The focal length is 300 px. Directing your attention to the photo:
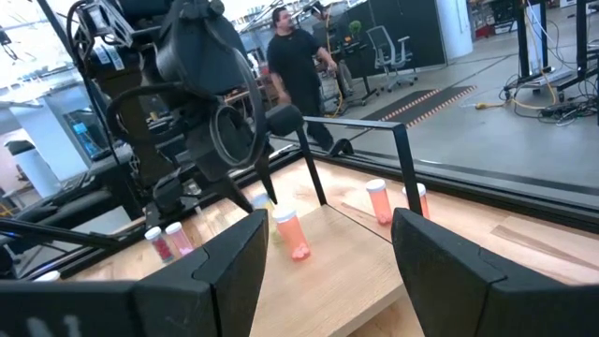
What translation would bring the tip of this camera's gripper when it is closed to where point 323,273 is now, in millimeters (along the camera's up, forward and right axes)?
(-95, 222, 12)

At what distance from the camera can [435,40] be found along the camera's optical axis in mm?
4243

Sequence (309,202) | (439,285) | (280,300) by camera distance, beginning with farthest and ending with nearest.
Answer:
(309,202) → (280,300) → (439,285)

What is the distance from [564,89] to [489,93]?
65.3 centimetres

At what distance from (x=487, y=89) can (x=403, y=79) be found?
168.8 centimetres

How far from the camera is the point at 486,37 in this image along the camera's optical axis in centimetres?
473.9

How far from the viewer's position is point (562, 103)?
218.4 centimetres

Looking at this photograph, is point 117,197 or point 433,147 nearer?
point 117,197

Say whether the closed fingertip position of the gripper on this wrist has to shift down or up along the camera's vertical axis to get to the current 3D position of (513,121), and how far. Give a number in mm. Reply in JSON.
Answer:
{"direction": "up", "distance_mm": 402}

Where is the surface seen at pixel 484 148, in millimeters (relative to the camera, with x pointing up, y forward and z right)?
(156, 2170, 1316)

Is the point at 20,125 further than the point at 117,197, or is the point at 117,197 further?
the point at 20,125

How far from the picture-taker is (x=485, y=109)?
273.0 centimetres

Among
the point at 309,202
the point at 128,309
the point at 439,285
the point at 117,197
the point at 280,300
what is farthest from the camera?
the point at 117,197

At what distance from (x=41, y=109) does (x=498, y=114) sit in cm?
544.8

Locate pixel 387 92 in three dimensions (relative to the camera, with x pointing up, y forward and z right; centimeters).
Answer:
(113.0, 438.1, 122.9)

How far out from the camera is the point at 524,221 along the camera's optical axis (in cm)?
36.8

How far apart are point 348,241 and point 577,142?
2193mm

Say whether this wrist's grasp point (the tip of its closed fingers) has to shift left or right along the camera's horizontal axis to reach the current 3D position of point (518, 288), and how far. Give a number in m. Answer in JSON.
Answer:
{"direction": "right", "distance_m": 0.029}

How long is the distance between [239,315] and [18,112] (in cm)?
544.6

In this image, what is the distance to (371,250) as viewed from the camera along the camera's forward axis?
342 mm

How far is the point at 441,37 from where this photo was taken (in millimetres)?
4205

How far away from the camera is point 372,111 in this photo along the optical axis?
391.9 centimetres

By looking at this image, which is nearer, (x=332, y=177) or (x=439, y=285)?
(x=439, y=285)

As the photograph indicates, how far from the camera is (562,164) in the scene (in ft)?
5.549

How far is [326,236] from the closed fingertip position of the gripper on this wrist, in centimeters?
29.4

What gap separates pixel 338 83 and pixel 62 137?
13.271 feet

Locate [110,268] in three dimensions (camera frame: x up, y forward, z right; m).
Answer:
(-0.198, 0.605, -0.387)
